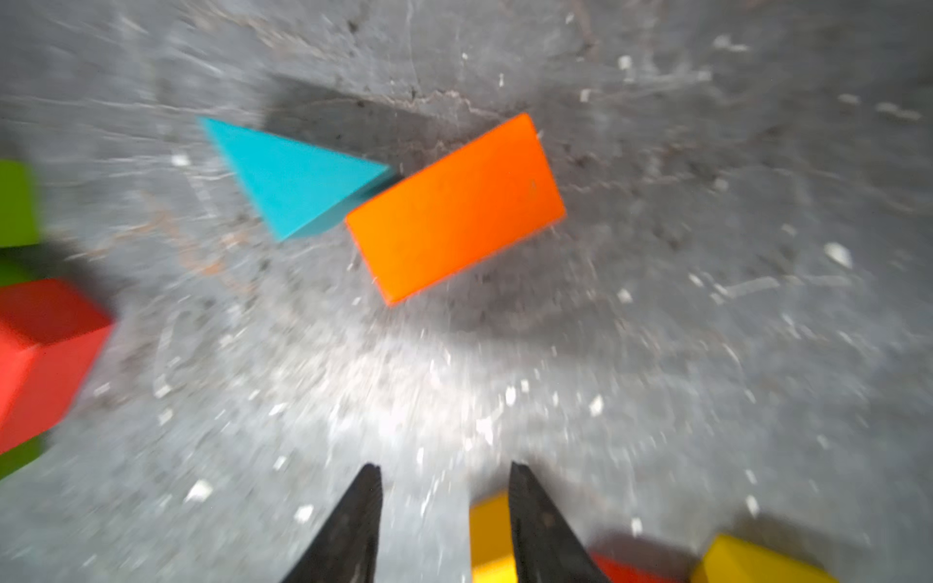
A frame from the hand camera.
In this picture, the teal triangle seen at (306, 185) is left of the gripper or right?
I'd say left.
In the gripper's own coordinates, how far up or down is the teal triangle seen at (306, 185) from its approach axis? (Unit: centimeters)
It's 7.1 centimeters up.
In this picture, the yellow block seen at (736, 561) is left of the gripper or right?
I'd say right.
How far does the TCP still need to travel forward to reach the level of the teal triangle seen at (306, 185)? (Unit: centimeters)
Estimated 3.5 centimeters.
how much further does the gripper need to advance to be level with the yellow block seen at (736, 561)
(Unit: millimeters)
15 millimeters.
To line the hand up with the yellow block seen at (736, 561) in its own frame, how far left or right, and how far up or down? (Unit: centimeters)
It's 12.0 centimeters right and 6.9 centimeters down.
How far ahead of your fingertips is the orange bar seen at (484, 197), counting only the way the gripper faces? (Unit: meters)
Something like 0.033 meters.
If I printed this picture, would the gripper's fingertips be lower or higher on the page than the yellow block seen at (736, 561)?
In the picture, the gripper's fingertips appear higher than the yellow block seen at (736, 561).
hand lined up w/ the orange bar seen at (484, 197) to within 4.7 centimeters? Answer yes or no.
No.
